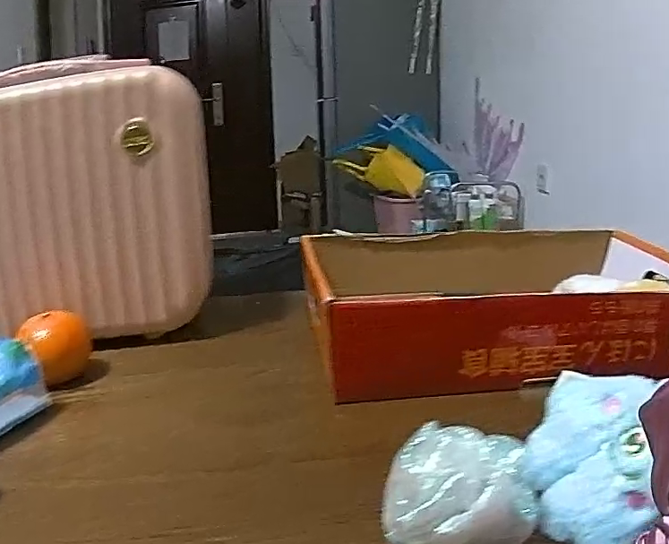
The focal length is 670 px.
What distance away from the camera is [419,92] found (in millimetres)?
3145

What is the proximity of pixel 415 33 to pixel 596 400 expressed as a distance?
304.2cm

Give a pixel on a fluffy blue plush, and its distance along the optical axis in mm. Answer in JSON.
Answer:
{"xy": [583, 473], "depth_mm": 276}

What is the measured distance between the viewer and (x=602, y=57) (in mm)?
1585

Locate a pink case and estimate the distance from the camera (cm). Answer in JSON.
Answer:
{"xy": [46, 204], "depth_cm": 52.3}

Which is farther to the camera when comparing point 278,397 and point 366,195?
point 366,195

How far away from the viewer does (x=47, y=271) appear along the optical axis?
53.6 centimetres

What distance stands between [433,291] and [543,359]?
0.226m

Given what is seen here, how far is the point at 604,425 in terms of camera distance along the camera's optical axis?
278 mm

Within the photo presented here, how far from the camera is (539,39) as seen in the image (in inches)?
77.40

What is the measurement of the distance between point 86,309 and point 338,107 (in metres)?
2.673

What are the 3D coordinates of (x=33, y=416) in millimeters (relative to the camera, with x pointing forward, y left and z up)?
(438, 216, -95)

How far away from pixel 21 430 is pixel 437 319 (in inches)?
11.53

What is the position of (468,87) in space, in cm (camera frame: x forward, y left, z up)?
(271.0, -55.0, 78.9)

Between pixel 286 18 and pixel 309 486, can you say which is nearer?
pixel 309 486

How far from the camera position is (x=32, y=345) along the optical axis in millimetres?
473

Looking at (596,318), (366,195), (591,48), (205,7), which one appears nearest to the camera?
(596,318)

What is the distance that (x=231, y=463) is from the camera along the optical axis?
0.371 meters

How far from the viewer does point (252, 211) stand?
16.442 feet
